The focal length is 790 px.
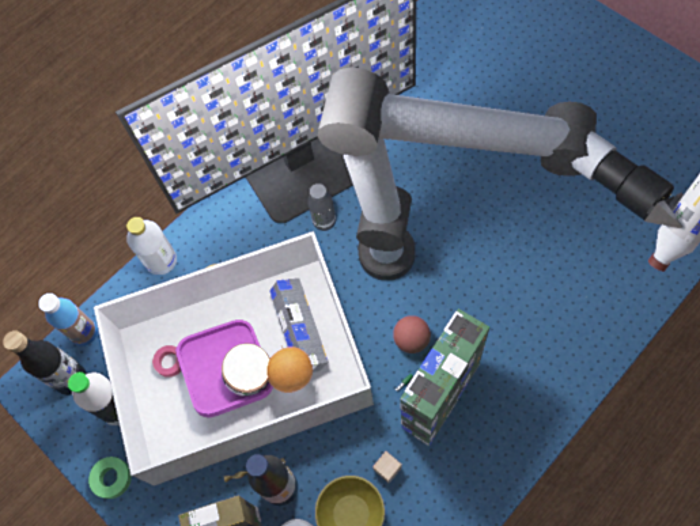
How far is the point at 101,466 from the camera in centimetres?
137.0

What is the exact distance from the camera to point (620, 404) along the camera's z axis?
2.106 m

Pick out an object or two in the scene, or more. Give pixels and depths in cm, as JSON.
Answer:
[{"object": "box", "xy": [443, 377], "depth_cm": 119.5}, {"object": "bottle", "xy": [693, 216], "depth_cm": 114.1}]

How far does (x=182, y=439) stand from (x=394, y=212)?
54.4 centimetres

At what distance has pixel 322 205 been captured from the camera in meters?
1.455

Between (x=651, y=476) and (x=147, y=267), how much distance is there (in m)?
1.382

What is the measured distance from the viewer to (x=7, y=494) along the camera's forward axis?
2.130 metres

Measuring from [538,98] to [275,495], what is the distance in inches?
37.43

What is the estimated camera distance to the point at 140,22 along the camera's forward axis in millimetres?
2741

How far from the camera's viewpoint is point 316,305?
1.476 meters

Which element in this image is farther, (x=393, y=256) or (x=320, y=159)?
(x=320, y=159)

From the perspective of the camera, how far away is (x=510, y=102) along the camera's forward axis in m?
1.627

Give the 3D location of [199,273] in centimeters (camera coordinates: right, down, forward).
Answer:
(-26.4, 1.9, 139.2)

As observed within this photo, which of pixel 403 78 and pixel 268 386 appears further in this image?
pixel 403 78

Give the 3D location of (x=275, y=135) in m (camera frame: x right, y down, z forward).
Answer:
(-0.136, -0.232, 1.432)

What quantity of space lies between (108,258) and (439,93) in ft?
4.013

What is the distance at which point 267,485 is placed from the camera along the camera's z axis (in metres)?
1.194
